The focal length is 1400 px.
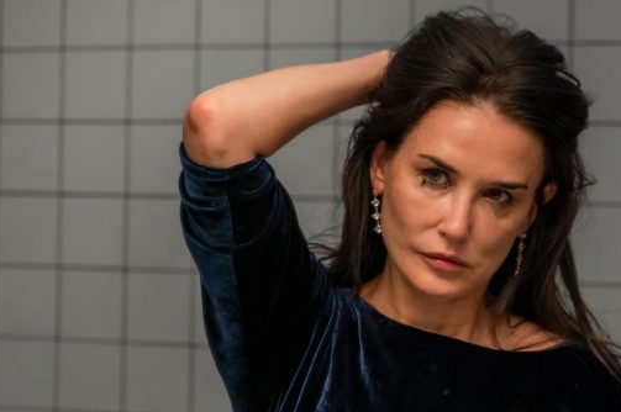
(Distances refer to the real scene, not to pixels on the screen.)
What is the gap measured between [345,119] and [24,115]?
23 centimetres

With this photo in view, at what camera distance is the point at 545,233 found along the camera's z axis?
0.91m

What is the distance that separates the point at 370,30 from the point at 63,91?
8.8 inches

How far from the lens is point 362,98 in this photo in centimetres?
94

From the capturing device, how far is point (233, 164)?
0.95m

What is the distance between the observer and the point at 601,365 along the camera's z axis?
0.91m

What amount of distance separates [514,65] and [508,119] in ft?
0.11

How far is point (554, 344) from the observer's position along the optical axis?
92 centimetres

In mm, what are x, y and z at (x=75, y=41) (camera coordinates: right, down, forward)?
(-166, -117, 982)

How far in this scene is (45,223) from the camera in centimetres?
99

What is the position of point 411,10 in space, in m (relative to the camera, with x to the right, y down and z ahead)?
(0.06, -0.13, 0.93)

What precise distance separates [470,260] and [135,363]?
243 millimetres

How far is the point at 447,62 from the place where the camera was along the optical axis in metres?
0.92

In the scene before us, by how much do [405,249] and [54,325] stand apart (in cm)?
26

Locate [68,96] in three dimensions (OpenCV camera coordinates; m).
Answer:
(-0.17, -0.08, 0.98)

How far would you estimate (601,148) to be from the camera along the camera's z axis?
903mm

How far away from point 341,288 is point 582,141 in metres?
0.18

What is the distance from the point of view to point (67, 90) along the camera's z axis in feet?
3.23
